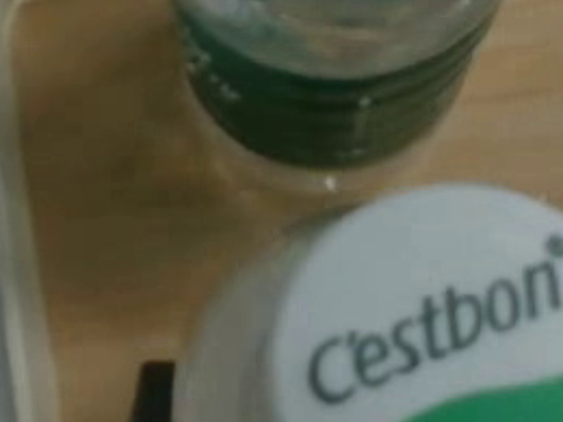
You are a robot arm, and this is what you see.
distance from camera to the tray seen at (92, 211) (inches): 11.8
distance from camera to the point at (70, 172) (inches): 11.9
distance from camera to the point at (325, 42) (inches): 7.8
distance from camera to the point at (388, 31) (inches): 7.7
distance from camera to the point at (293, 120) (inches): 9.2
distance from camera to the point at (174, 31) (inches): 12.1
